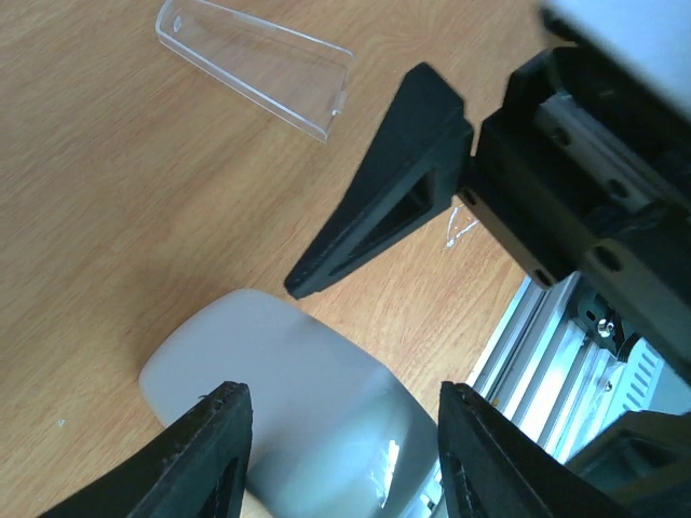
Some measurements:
The spot at (451, 276) has a depth from the camera of 13.4 inches.
Between the spot at (517, 126) and the spot at (644, 346), the lens is nearest to the spot at (517, 126).
Ranking the spot at (308, 157) and the spot at (203, 408) by depth, the farther comes out as the spot at (308, 157).
From the lens, the spot at (269, 134) is about 12.2 inches away.
Between the spot at (269, 134) and the spot at (308, 157), the distance is 1.3 inches.
